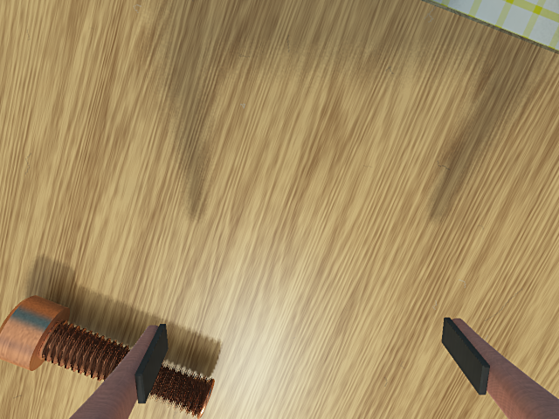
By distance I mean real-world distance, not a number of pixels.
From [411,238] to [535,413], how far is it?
0.097m

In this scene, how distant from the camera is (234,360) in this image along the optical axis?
21.2 centimetres

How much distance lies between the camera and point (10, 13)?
173 millimetres

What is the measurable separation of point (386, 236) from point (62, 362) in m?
0.165

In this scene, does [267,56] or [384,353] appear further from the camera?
[384,353]

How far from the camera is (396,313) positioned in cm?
20.5

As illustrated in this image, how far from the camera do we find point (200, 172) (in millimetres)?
188

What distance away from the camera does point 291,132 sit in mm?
183

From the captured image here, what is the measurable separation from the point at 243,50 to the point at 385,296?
136mm

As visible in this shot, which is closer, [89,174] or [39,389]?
[89,174]

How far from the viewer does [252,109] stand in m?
0.181

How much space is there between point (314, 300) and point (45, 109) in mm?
155

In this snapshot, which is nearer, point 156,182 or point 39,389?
point 156,182

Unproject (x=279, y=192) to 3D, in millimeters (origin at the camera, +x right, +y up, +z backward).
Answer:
(0, 8, -190)

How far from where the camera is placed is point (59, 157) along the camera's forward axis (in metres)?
0.188

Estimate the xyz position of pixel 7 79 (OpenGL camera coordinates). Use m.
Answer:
(-0.122, 0.058, -0.179)

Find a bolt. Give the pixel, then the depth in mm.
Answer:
[86,353], 188 mm

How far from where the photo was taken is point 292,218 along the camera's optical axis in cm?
19.3
